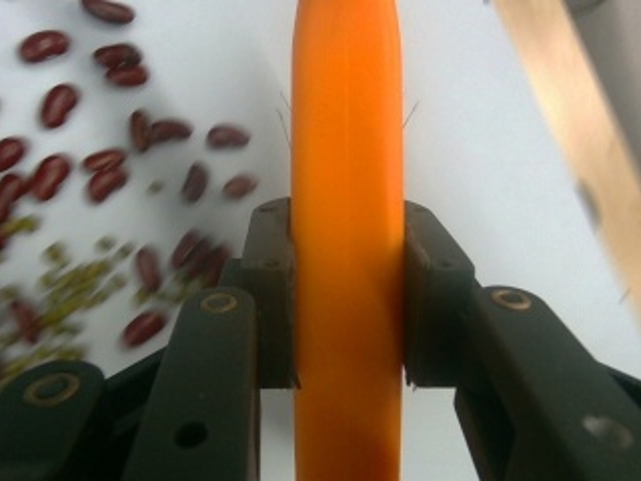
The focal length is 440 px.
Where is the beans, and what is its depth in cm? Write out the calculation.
Pixel: (53, 177)
Edges: (36, 195), (62, 157)
Size in pixels = √((62 − 36)² + (195 − 157)²) = 46 px
True size ≈ 1.5 cm
Distance from the camera = focal length × true size / size in pixels = 440 × 1.5 / 46 = 14.3 cm
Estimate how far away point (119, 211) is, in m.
0.149
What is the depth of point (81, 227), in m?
0.144
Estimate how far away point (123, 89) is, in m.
0.153
